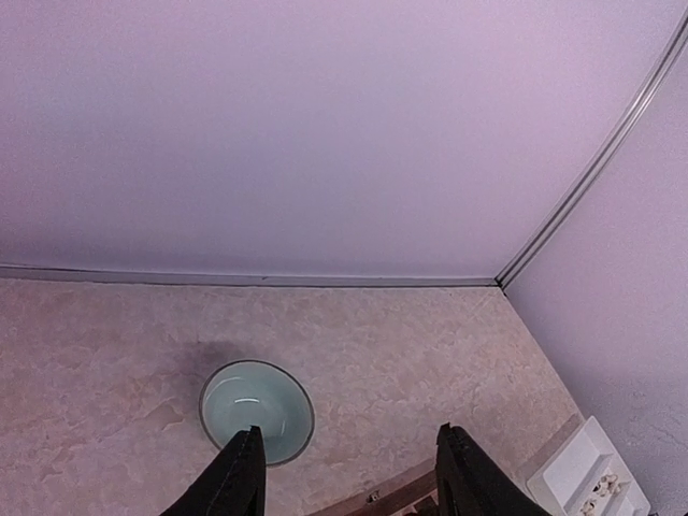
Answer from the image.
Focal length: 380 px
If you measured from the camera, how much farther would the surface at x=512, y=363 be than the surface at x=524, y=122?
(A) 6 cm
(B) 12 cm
B

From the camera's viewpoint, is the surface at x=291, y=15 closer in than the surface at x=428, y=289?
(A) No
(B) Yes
B

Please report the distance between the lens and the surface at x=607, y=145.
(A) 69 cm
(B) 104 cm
A

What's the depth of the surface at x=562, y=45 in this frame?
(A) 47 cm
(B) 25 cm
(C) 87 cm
A

